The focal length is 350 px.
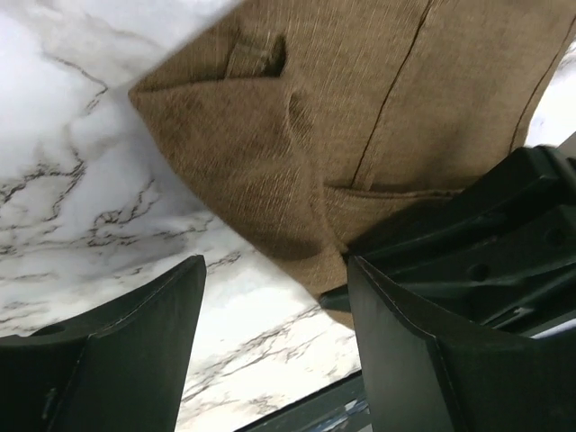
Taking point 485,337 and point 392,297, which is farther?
point 392,297

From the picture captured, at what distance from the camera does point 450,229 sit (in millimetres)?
175

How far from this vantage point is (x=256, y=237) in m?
0.146

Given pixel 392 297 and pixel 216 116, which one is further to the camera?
pixel 216 116

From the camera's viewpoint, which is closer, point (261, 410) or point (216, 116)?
point (216, 116)

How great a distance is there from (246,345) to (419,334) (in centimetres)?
16.8

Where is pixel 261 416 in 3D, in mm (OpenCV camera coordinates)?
(-23, 158, 282)

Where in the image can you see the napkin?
(315,135)

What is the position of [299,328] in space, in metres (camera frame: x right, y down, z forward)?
(0.006, 0.074, 0.243)

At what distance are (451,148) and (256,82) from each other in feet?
0.503

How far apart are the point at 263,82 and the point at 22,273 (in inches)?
4.32

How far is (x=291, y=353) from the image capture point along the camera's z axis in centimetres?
25.5

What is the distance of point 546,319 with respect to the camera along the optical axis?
0.542 feet

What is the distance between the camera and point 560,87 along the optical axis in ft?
0.877

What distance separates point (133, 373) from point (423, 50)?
0.585ft

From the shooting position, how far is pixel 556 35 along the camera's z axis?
0.729ft

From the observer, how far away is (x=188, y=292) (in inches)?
4.96

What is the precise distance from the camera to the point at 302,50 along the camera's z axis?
0.441 feet
